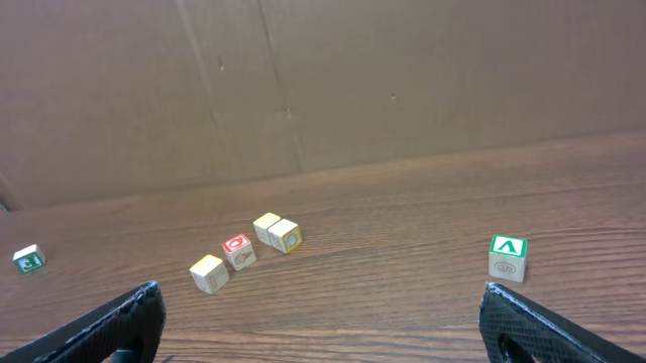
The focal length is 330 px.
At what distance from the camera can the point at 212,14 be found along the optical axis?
21.92 inches

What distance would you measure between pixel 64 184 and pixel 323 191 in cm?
67.1

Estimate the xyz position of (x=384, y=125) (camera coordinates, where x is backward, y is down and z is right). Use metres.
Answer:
(-0.598, -0.099, 0.116)

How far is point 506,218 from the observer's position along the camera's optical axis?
0.40 meters

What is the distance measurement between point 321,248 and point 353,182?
0.18m

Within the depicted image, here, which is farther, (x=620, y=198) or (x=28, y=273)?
(x=28, y=273)

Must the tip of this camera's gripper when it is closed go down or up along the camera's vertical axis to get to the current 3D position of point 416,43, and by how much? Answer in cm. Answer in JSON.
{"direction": "up", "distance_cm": 25.6}

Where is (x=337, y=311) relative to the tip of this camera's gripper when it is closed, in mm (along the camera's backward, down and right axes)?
(-232, 96, 18)

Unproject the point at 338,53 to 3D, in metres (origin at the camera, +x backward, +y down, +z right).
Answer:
(-0.556, -0.215, 0.031)

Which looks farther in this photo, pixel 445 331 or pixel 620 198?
pixel 620 198

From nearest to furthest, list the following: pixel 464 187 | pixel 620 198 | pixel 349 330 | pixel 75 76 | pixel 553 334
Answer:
pixel 553 334 < pixel 349 330 < pixel 620 198 < pixel 464 187 < pixel 75 76

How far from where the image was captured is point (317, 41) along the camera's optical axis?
552 millimetres

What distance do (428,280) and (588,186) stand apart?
26.9 cm

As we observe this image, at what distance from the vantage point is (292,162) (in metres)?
0.66

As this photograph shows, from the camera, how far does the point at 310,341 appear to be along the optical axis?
302 millimetres

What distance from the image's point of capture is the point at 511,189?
45.3cm

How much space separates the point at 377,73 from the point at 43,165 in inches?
31.81

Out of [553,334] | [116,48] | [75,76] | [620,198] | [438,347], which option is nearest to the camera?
[553,334]

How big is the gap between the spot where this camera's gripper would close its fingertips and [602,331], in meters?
0.28

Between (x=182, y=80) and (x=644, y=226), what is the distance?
704 mm

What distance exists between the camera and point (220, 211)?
23.02 inches

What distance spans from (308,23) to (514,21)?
0.32 meters

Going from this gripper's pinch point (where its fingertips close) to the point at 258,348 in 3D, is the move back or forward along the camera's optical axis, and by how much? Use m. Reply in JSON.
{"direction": "forward", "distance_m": 0.213}

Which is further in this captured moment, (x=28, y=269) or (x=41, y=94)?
(x=41, y=94)

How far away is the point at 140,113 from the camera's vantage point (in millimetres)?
665

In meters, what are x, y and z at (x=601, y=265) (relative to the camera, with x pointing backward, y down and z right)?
(-0.307, 0.081, 0.266)

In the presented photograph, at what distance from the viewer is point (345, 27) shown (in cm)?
53.5
